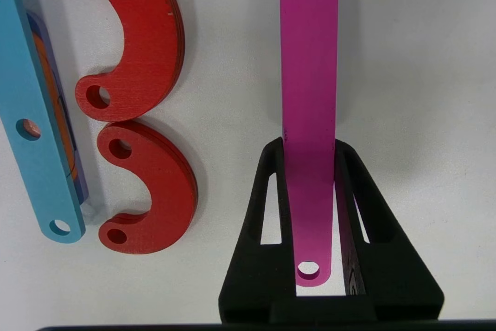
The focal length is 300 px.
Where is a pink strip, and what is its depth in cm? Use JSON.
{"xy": [307, 12], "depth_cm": 9.2}
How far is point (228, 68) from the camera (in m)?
0.122
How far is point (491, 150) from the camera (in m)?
0.134
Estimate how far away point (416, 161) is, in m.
0.137
